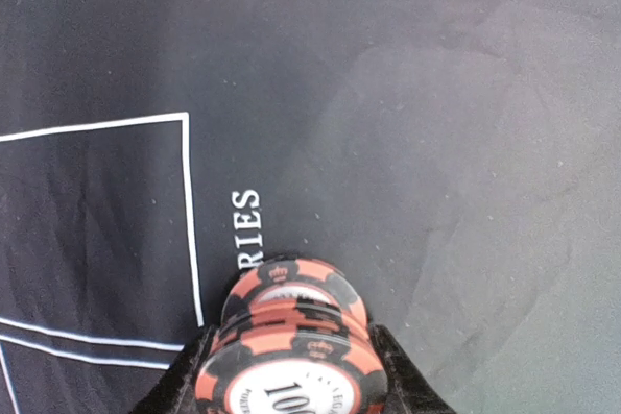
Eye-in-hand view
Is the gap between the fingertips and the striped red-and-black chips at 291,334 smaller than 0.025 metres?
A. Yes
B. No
B
